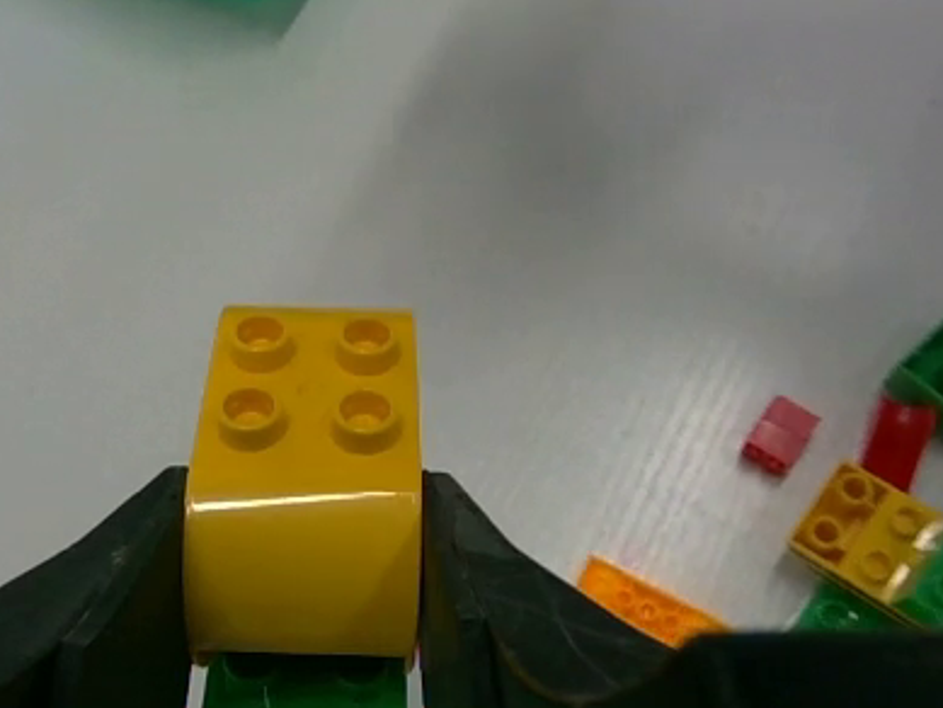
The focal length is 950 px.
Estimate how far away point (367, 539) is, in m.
0.12
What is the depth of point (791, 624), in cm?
29.9
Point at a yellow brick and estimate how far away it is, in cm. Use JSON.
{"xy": [304, 471], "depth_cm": 12.8}
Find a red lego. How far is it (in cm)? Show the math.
Location: (903, 430)
Edges: (884, 479), (910, 406)
Size in pixels = sqrt((910 - 884)^2 + (479 - 406)^2) = 77 px
True size: about 2.4 cm
Distance from the camera = focal length * true size / size in pixels = 950 * 2.4 / 77 = 29.6 cm
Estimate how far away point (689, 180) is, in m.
0.36
